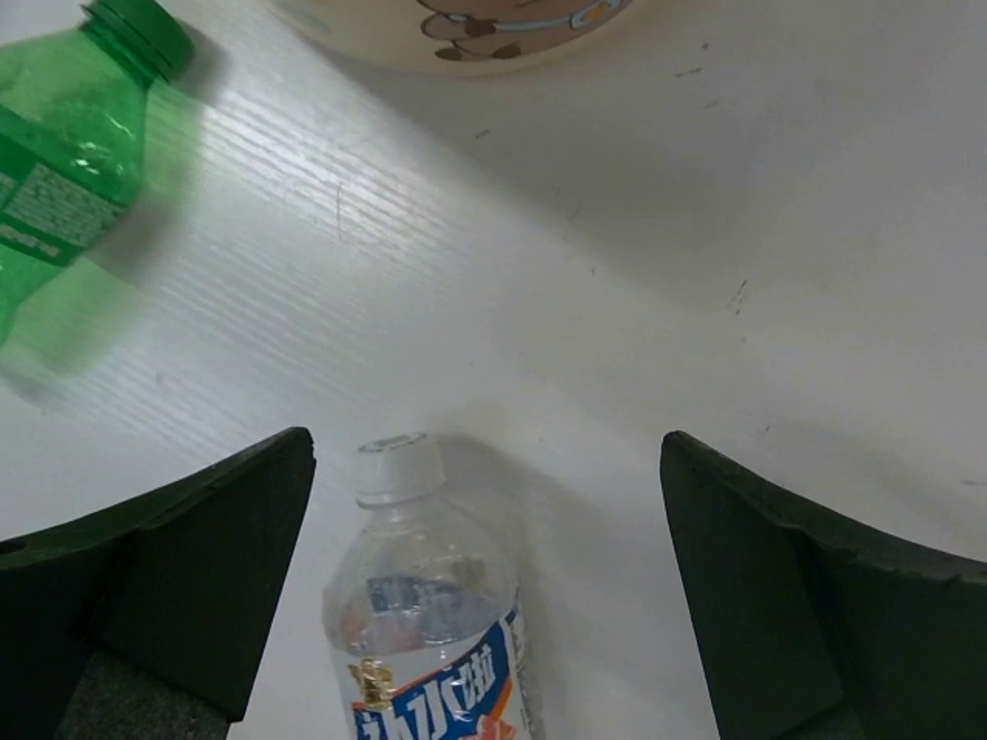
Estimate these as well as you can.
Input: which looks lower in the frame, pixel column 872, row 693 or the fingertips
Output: pixel column 872, row 693
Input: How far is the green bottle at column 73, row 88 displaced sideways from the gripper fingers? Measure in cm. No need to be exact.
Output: left 14
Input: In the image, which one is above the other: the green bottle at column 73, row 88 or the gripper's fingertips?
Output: the green bottle at column 73, row 88
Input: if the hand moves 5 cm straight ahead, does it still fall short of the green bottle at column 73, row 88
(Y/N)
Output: Y
